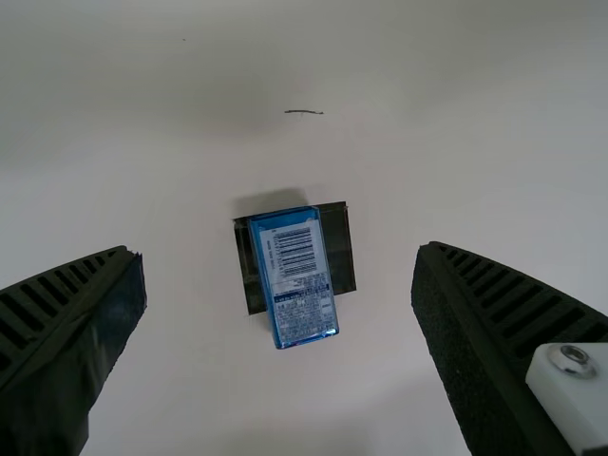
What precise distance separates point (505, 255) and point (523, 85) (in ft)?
0.381

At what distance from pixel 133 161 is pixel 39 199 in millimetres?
52

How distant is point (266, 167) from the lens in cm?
21.6

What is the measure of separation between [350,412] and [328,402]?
1.9cm

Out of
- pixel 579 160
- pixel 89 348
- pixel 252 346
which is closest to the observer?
pixel 89 348

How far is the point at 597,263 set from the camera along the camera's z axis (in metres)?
0.282

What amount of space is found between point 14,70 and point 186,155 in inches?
3.55

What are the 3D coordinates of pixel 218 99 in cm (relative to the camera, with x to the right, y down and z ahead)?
(-4.8, -6.8, 20.5)

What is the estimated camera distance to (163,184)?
0.674 feet

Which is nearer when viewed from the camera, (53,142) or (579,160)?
(53,142)

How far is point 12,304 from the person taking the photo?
0.084m

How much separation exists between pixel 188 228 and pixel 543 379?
186 mm

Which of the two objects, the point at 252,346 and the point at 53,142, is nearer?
the point at 53,142

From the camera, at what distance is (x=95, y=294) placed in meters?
0.090

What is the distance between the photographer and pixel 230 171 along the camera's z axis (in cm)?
21.2

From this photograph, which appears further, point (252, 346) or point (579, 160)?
point (579, 160)

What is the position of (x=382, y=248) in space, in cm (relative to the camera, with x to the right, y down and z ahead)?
(5.1, 1.7, 24.1)

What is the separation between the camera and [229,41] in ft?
0.660

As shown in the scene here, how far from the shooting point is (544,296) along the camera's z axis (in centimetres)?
8.4

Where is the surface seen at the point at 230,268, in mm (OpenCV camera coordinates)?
(-44, 28, 221)

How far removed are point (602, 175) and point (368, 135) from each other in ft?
0.614

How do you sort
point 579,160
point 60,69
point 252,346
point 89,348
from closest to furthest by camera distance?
point 89,348
point 60,69
point 252,346
point 579,160

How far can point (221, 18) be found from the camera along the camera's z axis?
19.9 cm
